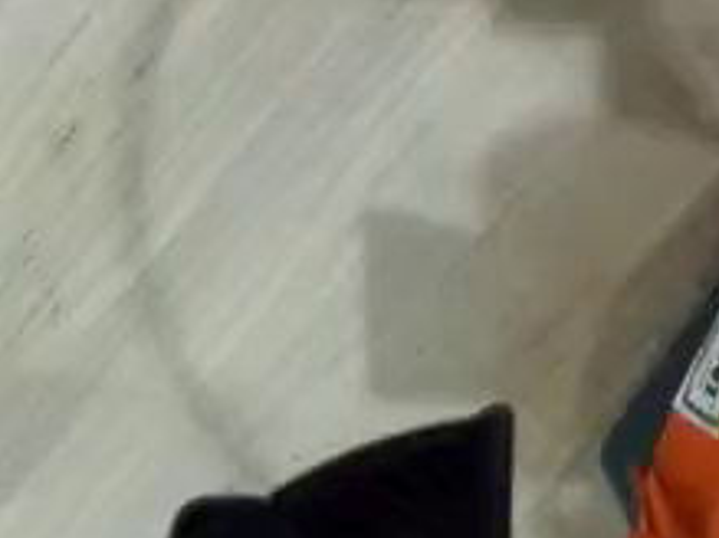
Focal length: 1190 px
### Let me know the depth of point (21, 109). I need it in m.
0.361

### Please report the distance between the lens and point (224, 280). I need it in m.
0.359

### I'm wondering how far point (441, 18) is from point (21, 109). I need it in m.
0.122

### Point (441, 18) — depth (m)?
0.342

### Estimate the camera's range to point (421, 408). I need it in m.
0.356

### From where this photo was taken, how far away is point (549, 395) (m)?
0.350

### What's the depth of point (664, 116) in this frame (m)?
0.336

